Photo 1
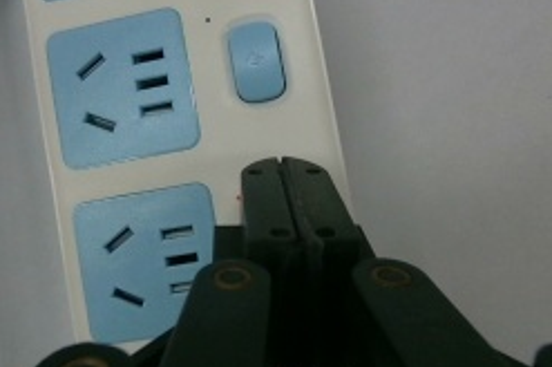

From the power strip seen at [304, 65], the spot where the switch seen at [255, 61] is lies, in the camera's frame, 1.1 cm left, 0.1 cm up and 0.0 cm forward.
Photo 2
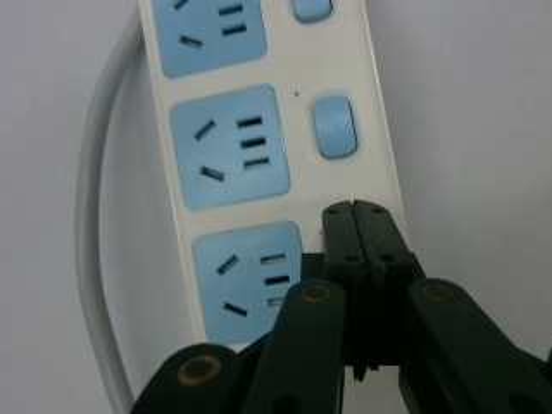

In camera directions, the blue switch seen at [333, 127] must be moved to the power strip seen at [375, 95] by 1.2 cm right, 0.9 cm up and 0.0 cm forward.
